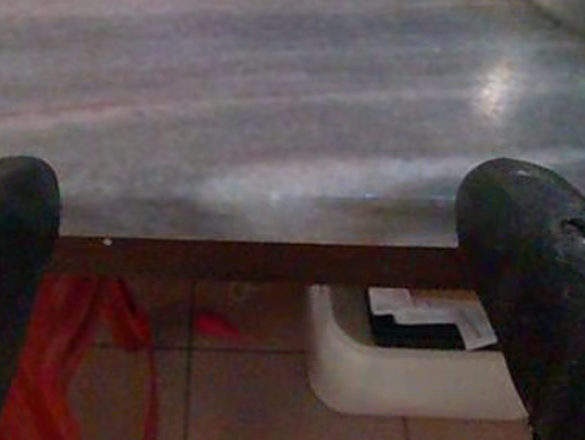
The surface at column 174, row 24 sits 16.2 centimetres from the camera.
Between the surface at column 190, row 330 and the surface at column 54, row 81, the distance is 76.8 centimetres.
Relative to the camera, the surface at column 204, row 385 sits at a depth of 84.8 centimetres.
